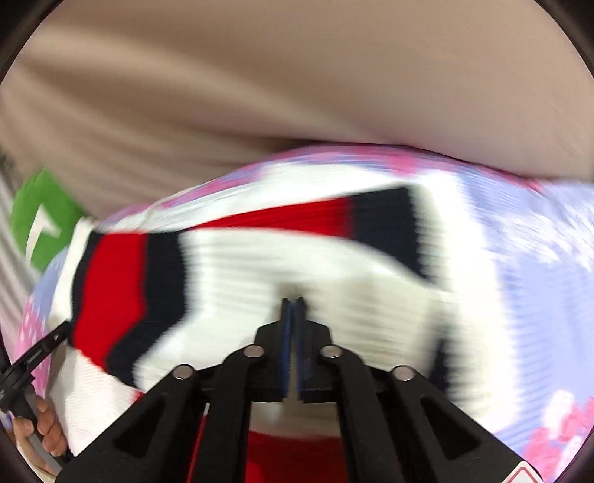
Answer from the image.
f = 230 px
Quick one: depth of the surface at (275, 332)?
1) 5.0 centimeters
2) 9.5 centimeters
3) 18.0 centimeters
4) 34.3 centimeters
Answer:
2
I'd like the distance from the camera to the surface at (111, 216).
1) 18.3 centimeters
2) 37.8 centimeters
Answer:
2
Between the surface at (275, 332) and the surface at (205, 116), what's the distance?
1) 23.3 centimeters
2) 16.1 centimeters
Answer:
1
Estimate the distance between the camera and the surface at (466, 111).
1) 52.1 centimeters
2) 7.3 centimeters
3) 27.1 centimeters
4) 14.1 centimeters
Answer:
4
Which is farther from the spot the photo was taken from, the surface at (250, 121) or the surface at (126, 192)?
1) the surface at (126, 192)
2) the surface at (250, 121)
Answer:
1
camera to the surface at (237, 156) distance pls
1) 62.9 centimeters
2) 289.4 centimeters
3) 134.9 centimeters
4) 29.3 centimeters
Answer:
4
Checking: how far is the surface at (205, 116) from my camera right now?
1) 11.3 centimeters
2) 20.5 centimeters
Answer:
2
